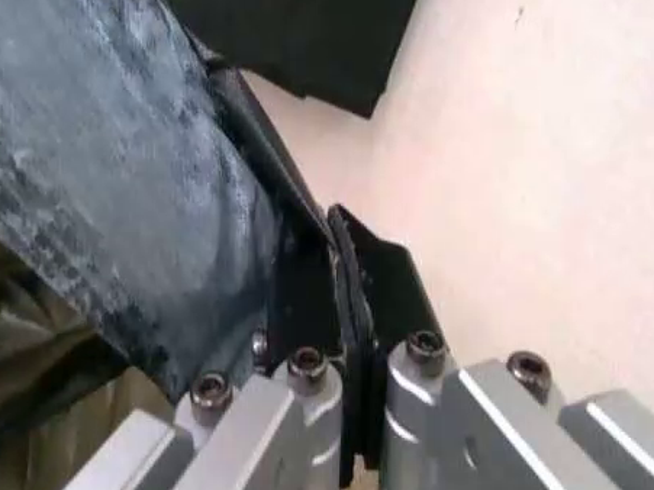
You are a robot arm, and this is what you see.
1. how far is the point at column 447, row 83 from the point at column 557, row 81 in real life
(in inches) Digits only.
3.0
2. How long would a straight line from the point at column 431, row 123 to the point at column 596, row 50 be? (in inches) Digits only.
4.8
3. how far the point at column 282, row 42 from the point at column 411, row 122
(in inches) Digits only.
4.9
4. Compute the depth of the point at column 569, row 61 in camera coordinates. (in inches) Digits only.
13.3
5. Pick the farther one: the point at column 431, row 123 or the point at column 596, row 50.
point at column 431, row 123
